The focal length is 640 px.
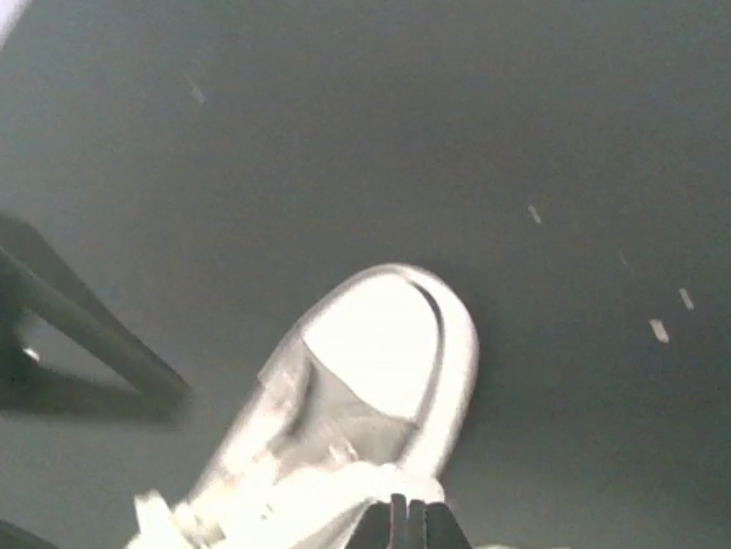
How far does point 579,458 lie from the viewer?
0.824 feet

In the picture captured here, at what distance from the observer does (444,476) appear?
271mm

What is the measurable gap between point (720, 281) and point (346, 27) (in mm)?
273

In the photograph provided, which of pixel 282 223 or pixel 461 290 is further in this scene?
pixel 282 223

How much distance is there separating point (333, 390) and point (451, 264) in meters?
0.093

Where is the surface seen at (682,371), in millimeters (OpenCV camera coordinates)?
(126, 39, 248)

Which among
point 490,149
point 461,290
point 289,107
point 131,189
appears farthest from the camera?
point 131,189

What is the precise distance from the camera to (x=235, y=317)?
13.97 inches

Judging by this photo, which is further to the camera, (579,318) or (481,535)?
(579,318)

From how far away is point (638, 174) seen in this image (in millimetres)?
291

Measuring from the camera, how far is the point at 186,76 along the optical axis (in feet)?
1.516

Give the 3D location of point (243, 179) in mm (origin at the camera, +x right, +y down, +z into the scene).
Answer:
(-74, -57, 396)

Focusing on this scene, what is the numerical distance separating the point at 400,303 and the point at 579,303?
80 millimetres

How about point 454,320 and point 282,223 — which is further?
point 282,223

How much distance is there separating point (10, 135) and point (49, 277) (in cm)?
40.1

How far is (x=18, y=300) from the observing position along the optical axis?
0.634ft

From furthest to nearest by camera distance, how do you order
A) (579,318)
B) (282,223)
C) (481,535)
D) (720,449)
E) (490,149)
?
(282,223) → (490,149) → (579,318) → (481,535) → (720,449)

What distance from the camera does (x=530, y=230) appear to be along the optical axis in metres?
0.302

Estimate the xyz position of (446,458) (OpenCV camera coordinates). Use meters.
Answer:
(0.035, 0.079, 0.270)

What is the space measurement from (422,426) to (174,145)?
0.280 m

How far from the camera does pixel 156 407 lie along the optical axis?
0.675 feet

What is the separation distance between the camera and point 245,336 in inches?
13.63

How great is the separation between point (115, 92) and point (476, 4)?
27.6 centimetres
